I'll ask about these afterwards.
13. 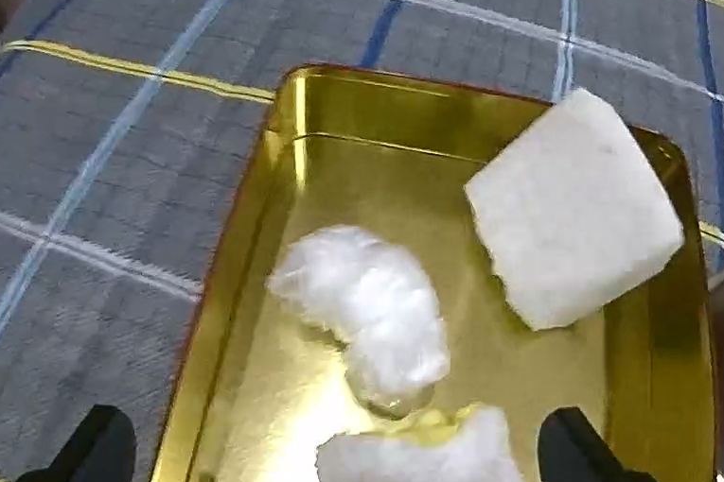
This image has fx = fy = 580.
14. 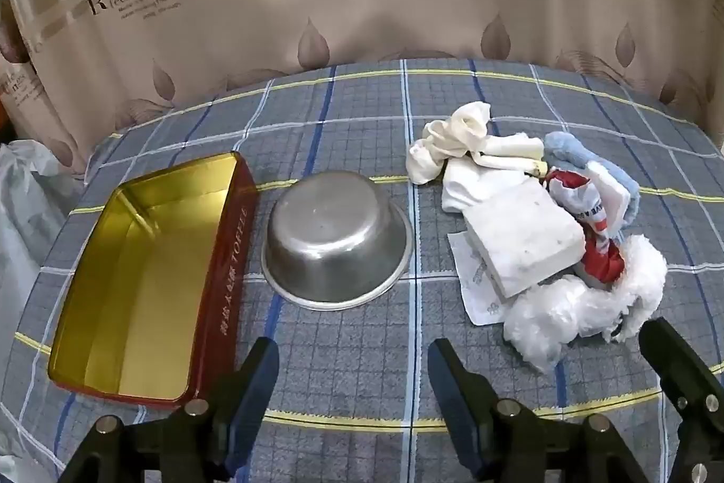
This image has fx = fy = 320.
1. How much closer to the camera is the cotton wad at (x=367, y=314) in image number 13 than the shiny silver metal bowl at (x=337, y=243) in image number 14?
29 mm
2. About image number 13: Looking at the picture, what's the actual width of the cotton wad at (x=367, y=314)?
39 mm
